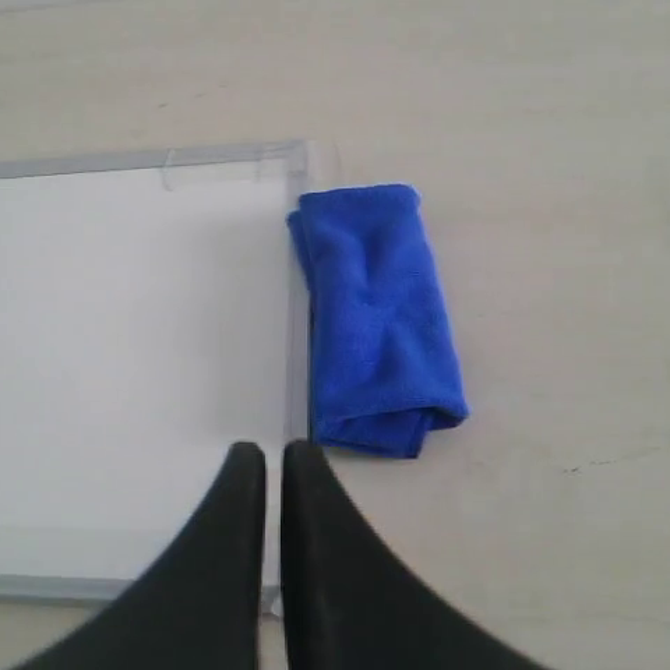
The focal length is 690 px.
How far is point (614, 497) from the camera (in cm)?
34.9
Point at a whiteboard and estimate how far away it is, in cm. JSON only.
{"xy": [66, 331], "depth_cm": 45.4}
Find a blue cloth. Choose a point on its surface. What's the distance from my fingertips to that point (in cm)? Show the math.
Where the fingertips would meet: pixel (279, 489), depth ≈ 12.0 cm
Blue cloth: pixel (385, 377), depth ≈ 36.1 cm
Forward = object depth − fingertip depth = 36.1 − 12.0 = 24.1 cm
Right of the fingertips ≈ 5.5 cm
Down from the fingertips ≈ 0.6 cm
Distance = √(forward² + right² + down²) = √(24.1² + 5.5² + 0.6²) = 24.7 cm
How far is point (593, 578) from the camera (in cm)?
33.5
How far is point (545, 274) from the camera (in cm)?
40.8
